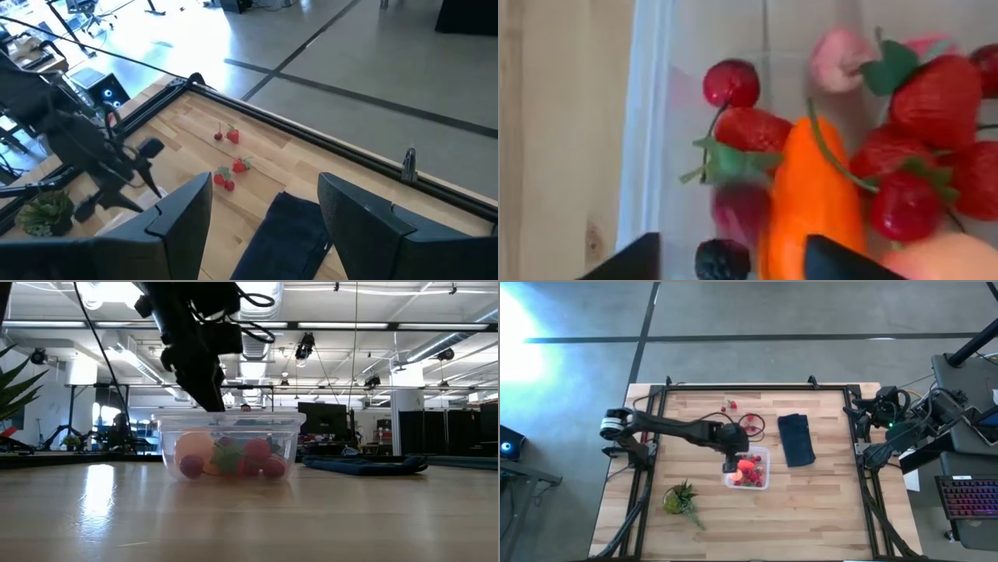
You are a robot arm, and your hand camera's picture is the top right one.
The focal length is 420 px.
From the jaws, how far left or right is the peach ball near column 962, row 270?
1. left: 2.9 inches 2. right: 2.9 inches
2
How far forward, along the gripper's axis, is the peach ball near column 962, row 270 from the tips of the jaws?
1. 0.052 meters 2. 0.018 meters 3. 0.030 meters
2
